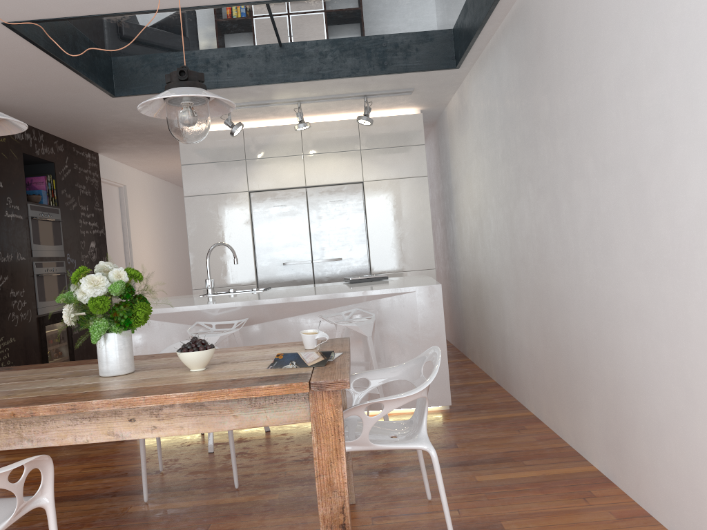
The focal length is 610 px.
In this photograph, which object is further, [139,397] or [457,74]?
[457,74]

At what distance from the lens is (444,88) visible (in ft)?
17.7

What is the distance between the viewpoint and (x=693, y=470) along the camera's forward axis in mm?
2064

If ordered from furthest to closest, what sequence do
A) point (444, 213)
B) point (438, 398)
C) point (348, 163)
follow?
point (444, 213)
point (348, 163)
point (438, 398)

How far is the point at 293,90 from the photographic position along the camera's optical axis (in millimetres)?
5018

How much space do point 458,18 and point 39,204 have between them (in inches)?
155

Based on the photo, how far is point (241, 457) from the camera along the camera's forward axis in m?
3.56

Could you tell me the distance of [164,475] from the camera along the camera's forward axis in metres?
3.35

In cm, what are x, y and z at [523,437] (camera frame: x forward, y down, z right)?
(349, 98, 97)

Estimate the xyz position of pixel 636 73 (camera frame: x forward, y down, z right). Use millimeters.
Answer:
(2215, -693, 1025)

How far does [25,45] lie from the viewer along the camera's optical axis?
11.8 ft

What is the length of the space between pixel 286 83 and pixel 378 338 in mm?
2142

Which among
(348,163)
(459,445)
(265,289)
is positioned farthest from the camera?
(348,163)

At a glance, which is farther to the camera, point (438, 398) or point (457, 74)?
point (457, 74)

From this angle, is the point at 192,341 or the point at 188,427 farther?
the point at 192,341

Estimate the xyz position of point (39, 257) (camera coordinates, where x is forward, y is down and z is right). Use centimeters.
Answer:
(540, -7, -277)

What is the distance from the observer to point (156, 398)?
6.28ft

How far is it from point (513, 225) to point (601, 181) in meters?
1.43

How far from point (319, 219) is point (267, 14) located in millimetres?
2228

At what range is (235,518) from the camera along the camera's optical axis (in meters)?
2.71

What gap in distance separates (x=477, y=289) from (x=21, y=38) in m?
3.82

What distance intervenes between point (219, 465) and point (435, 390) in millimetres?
1490

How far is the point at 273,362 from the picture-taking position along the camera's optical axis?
2268mm
